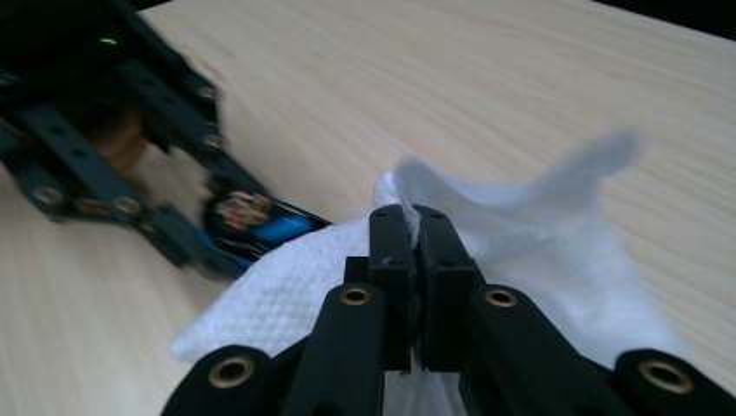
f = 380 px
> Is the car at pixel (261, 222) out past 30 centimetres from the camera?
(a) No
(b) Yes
a
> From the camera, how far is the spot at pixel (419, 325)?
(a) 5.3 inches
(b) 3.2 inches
b
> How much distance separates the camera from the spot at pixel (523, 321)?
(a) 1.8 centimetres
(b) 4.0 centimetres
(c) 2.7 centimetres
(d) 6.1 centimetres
d
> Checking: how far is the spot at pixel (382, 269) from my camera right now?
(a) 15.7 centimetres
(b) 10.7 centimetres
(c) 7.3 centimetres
c
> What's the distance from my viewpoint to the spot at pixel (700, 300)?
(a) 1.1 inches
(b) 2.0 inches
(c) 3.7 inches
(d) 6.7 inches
d
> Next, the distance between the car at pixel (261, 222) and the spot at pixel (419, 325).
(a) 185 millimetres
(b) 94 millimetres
b
